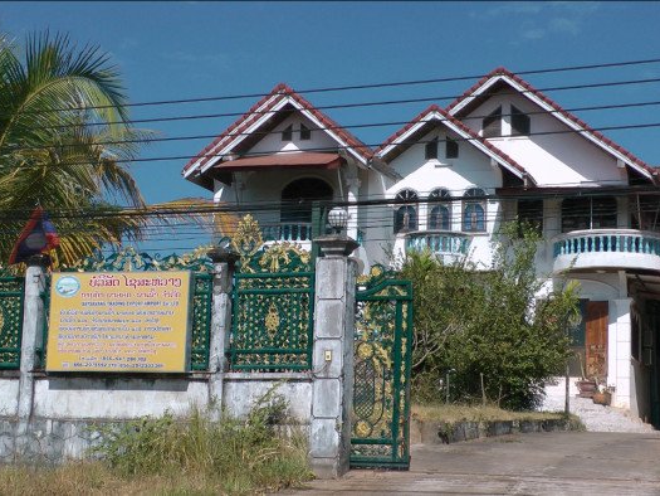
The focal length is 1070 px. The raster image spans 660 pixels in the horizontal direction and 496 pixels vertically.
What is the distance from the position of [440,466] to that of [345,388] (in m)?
2.08

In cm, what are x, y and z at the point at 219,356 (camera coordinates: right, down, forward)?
(-128, 126, 1238)

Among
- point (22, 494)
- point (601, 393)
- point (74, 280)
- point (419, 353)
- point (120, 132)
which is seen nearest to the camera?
point (22, 494)

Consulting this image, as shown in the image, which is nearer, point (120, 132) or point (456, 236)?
point (120, 132)

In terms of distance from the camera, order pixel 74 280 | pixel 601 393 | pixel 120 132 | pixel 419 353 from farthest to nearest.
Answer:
pixel 601 393 > pixel 419 353 > pixel 120 132 > pixel 74 280

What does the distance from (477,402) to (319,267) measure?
34.5ft

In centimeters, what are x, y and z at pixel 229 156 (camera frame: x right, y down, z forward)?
(-273, -247, 2891)

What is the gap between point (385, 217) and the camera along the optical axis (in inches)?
1149

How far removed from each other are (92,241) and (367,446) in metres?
7.56

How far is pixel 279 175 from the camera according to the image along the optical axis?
30.1 metres

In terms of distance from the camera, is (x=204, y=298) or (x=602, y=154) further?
(x=602, y=154)

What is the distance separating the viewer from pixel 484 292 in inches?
875

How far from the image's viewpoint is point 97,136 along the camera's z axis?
18.9 metres

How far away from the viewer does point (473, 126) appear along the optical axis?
29.7m

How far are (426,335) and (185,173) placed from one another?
421 inches

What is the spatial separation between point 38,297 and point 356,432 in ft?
14.2

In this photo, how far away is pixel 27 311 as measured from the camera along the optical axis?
13.3 meters

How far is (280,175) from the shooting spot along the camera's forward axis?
30.1 metres

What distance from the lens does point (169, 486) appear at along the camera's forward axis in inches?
425

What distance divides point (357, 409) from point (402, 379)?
646 mm

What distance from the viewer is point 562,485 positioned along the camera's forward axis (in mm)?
11408

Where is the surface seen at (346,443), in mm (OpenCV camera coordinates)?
(183, 2191, 11971)
